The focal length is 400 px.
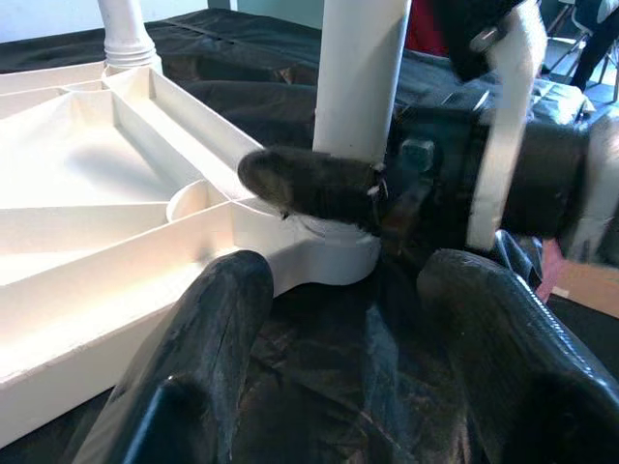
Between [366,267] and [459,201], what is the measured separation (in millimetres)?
67

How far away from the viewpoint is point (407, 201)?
0.149m

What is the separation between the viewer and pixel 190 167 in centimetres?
22.8

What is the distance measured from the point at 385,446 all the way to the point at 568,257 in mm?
96

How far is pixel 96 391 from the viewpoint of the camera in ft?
0.444

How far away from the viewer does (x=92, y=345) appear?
125 mm

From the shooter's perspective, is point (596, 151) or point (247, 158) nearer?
point (596, 151)

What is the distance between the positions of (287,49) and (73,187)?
0.344 m

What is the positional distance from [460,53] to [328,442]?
142 mm

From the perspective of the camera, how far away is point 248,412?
0.151 m

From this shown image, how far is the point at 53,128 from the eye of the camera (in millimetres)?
286

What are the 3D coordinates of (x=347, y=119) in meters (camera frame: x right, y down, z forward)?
(0.014, -0.047, 0.162)

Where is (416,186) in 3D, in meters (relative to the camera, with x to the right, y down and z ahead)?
(0.039, -0.018, 0.150)

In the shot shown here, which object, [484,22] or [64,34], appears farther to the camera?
[64,34]

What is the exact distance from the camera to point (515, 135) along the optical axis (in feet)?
0.412

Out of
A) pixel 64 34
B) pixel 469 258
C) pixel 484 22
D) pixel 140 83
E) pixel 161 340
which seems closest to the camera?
pixel 161 340

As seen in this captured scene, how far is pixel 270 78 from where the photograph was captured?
418mm

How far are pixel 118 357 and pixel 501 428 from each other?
12.2 centimetres

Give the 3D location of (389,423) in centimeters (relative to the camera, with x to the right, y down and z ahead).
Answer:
(2.9, 7.3, 14.9)

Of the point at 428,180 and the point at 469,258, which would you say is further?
the point at 428,180

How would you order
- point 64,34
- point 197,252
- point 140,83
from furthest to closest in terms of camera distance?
point 64,34 > point 140,83 > point 197,252

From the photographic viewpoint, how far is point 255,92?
371mm

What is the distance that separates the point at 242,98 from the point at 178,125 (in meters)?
0.082
